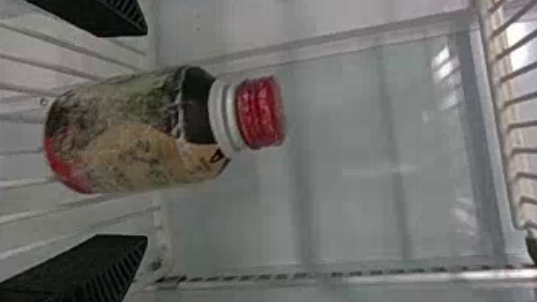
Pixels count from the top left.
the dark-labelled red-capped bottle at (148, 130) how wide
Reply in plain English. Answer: For the dark-labelled red-capped bottle at (148, 130), the width is 6.1 cm.
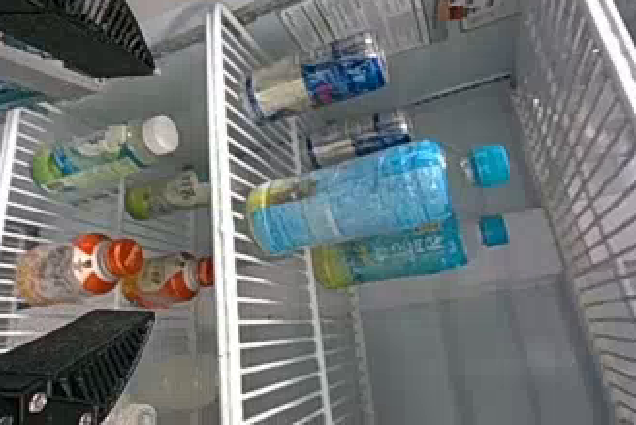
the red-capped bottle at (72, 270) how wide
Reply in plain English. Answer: For the red-capped bottle at (72, 270), the width is 5.5 cm.
